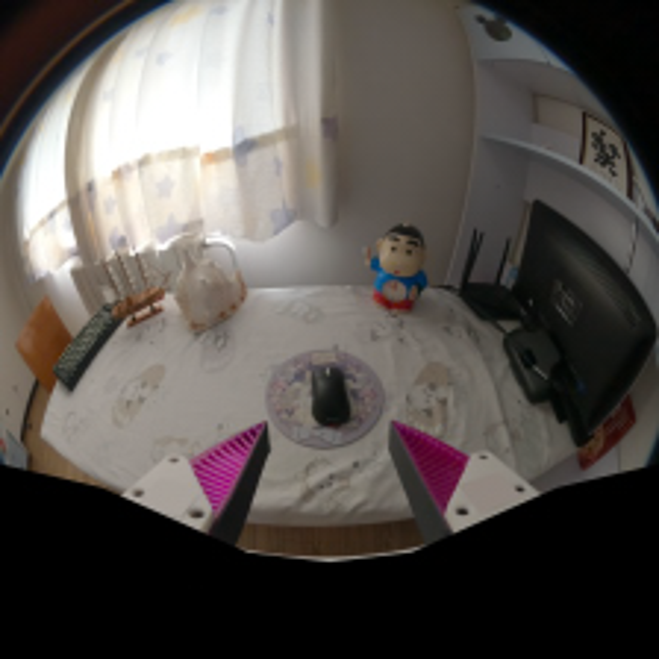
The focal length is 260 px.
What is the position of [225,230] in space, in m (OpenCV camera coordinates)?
(-0.348, -0.325, 0.764)

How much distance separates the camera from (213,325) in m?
0.613

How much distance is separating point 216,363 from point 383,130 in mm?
808

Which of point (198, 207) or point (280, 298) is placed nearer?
point (280, 298)

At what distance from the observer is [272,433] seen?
0.423 meters

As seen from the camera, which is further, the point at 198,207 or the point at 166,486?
the point at 198,207

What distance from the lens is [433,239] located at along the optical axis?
0.866 meters

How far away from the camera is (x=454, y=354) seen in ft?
1.872

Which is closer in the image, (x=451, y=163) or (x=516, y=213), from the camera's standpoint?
(x=451, y=163)

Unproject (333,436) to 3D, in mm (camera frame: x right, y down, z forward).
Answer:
(7, 189, 424)

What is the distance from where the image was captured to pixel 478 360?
0.555m

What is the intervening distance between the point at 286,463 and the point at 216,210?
2.438 feet

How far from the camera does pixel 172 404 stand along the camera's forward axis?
1.450 ft

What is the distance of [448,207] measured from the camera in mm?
773

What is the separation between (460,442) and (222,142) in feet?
3.137

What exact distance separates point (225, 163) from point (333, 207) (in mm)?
368

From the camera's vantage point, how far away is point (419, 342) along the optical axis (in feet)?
1.956

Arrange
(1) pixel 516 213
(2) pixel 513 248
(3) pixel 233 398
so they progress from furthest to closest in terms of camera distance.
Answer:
(2) pixel 513 248, (1) pixel 516 213, (3) pixel 233 398

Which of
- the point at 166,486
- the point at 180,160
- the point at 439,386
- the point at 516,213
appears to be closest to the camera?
the point at 166,486

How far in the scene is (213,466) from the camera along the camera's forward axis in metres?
0.094

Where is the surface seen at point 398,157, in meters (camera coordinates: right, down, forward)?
(0.219, -0.544, 0.664)

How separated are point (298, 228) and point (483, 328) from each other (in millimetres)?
676
